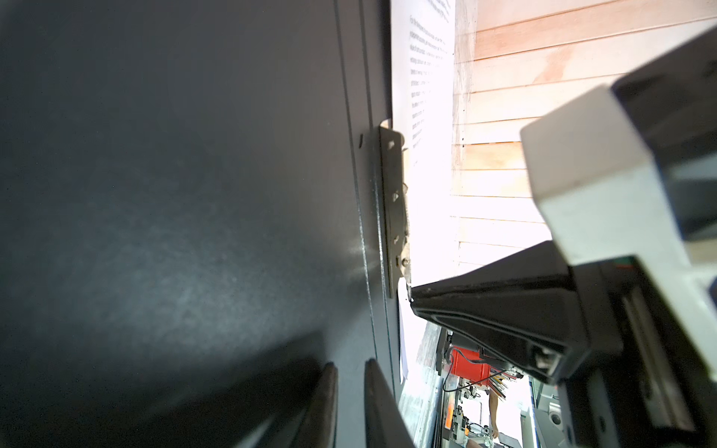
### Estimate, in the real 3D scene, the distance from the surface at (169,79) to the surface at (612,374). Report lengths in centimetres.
15.7 cm

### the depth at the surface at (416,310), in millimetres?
148 mm

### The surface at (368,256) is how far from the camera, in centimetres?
12.2 cm

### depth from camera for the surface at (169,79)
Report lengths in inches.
1.6 in

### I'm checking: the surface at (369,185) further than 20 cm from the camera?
Nope

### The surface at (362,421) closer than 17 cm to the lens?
Yep

